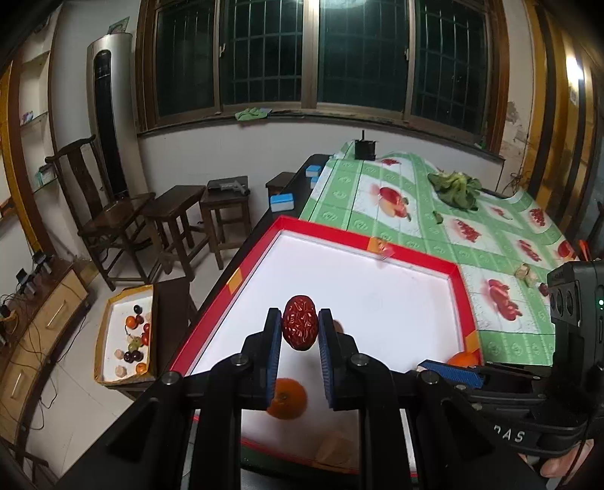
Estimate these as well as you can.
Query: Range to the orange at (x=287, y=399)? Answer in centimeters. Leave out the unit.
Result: 13.5
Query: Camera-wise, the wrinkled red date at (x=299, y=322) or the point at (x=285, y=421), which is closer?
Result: wrinkled red date at (x=299, y=322)
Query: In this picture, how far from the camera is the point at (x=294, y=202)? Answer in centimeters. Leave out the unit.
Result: 41.6
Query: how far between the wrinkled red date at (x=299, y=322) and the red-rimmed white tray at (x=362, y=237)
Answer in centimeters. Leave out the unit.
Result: 20.8
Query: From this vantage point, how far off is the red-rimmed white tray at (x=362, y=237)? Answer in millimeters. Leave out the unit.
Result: 290
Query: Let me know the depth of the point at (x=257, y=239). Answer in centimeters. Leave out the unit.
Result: 33.5
